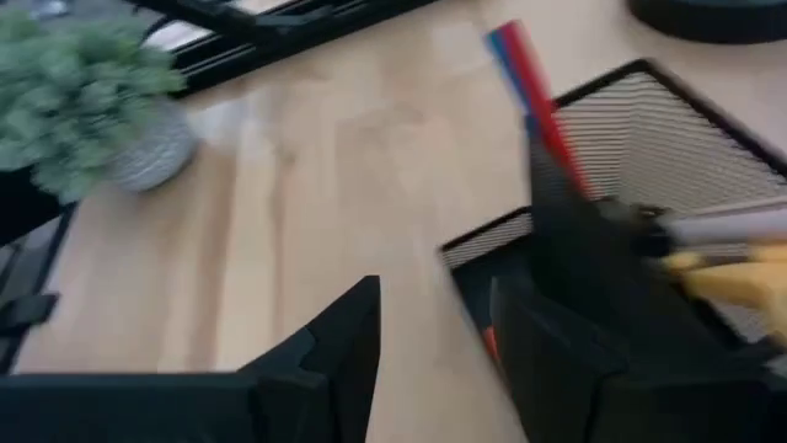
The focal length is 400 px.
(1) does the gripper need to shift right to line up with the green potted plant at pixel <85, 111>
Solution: No.
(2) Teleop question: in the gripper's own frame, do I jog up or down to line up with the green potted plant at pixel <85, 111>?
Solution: up
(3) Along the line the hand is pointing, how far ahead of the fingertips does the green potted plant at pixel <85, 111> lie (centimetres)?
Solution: 19.4
